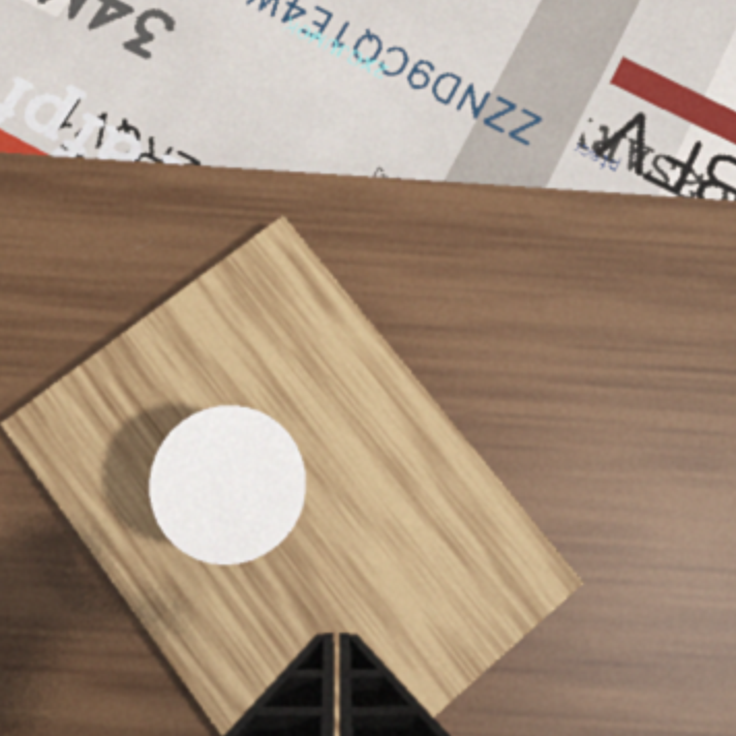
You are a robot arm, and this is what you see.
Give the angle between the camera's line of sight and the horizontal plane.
80 deg
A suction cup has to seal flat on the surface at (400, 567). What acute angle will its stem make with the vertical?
0 deg
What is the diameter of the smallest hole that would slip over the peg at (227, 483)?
4 cm
